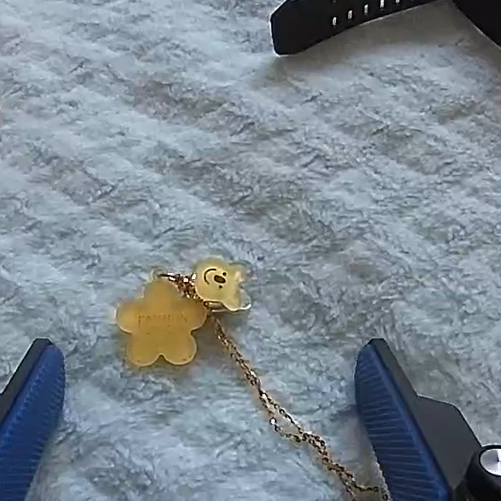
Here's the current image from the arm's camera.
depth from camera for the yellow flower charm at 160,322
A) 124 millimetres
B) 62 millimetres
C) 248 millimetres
A
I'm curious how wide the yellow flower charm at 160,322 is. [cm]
2.1 centimetres
